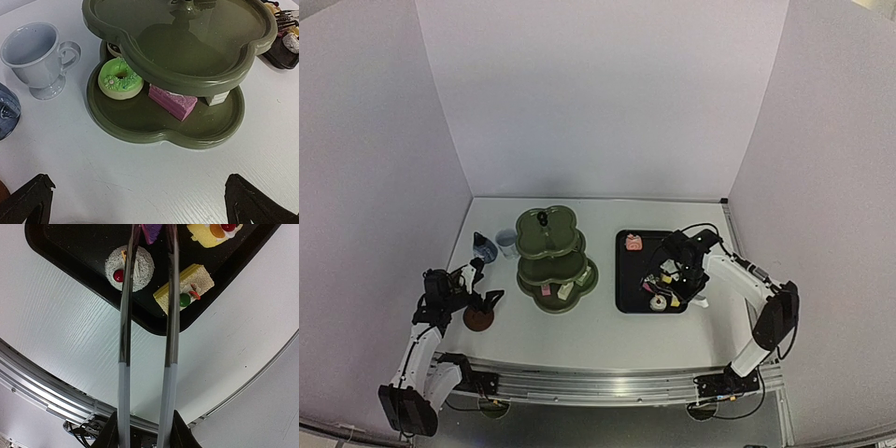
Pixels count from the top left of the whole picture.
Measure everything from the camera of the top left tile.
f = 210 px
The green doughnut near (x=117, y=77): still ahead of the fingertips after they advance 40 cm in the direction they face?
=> No
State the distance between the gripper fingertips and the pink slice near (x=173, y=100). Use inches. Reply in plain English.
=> The separation between the fingertips and the pink slice near (x=173, y=100) measures 7.5 in.
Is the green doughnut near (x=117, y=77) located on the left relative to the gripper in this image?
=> Yes
